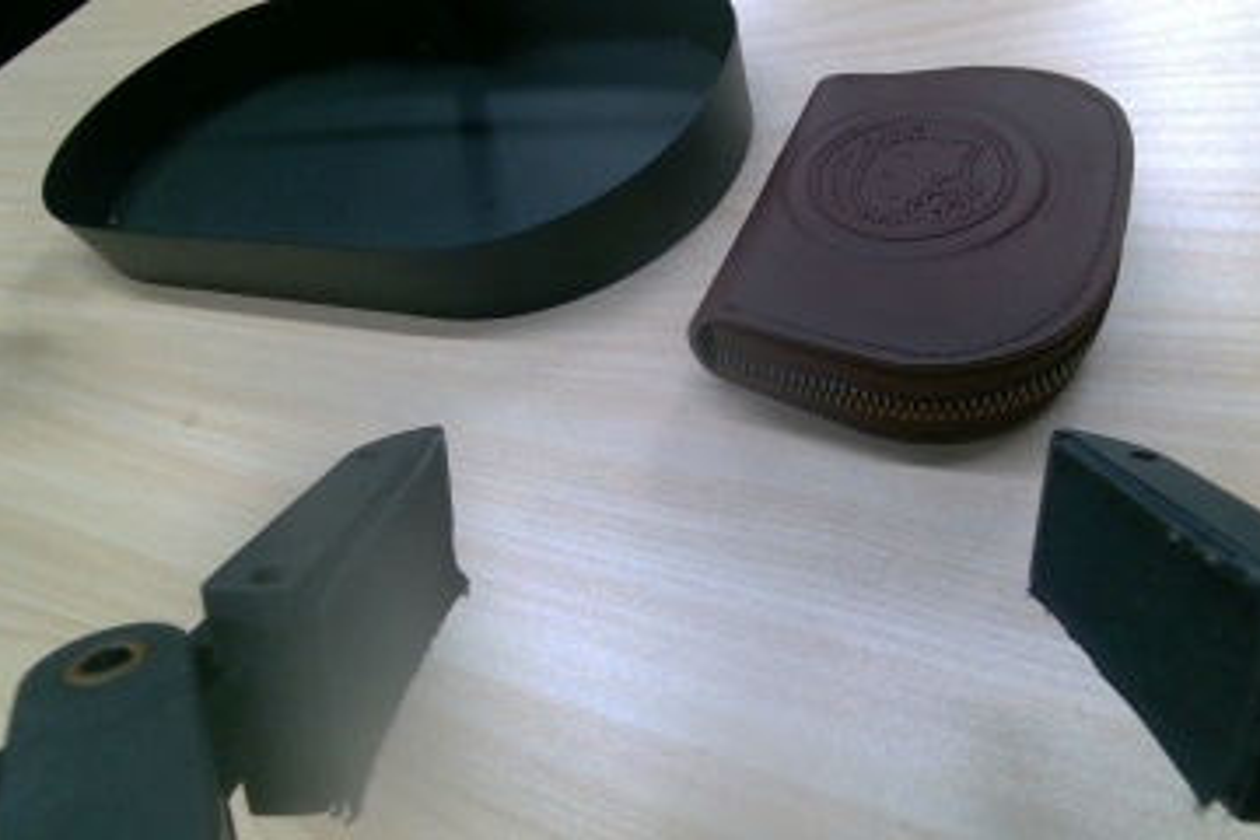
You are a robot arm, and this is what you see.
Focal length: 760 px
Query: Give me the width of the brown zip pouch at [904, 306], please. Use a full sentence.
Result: The brown zip pouch at [904, 306] measures 0.085 m across.
